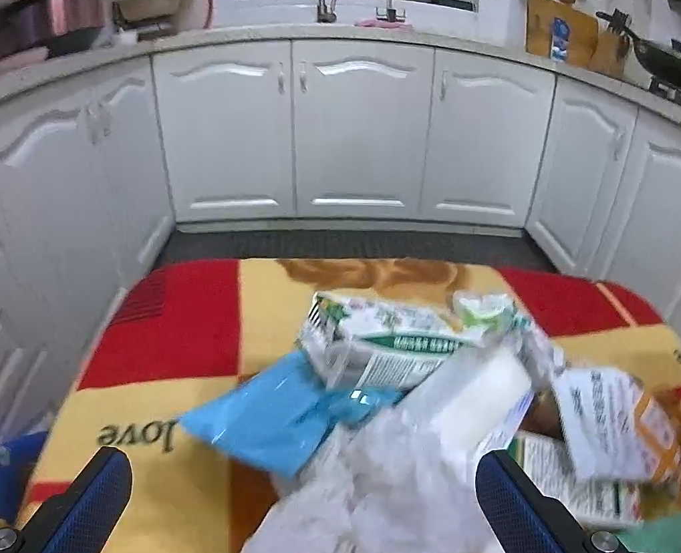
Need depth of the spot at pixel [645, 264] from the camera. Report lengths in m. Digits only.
0.888
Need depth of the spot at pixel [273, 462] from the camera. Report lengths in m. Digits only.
0.179
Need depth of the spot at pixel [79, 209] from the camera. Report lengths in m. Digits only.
0.761
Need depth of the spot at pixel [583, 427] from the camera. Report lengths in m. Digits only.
0.198
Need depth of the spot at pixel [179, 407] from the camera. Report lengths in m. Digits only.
0.250
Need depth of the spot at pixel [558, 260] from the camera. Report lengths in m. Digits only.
1.328
